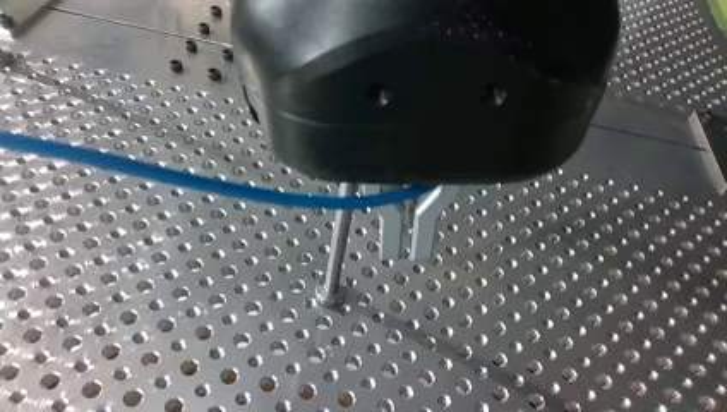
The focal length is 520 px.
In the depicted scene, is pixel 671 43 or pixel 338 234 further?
pixel 671 43

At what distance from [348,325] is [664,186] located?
28.1 cm

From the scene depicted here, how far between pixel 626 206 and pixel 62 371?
37.3cm

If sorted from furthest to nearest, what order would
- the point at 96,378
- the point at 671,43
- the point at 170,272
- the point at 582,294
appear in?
the point at 671,43 > the point at 582,294 > the point at 170,272 > the point at 96,378

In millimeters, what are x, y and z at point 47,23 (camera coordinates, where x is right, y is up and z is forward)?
(-264, 160, 430)

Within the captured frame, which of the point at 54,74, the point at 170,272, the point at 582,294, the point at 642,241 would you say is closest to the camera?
the point at 170,272

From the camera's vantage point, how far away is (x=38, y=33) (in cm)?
41.9

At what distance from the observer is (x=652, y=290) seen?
1.106 ft

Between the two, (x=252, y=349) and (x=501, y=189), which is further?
(x=501, y=189)

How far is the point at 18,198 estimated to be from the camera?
313 millimetres

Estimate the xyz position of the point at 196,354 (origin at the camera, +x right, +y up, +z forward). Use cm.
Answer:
(-8.8, -7.0, 26.8)

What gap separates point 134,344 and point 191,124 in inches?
6.71

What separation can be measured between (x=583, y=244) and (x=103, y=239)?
306 mm

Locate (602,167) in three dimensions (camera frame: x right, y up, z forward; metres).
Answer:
(0.185, 0.039, 0.412)

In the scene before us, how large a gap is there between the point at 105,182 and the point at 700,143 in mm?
471

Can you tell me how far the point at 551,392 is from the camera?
28.3cm

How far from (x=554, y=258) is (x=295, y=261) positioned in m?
0.170

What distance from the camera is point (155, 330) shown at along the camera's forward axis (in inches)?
10.76

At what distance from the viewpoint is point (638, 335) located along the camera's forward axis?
12.36 inches

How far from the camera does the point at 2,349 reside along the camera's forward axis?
10.13 inches

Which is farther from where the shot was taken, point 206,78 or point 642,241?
point 206,78

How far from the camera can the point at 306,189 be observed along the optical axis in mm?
350

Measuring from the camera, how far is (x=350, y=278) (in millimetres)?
311
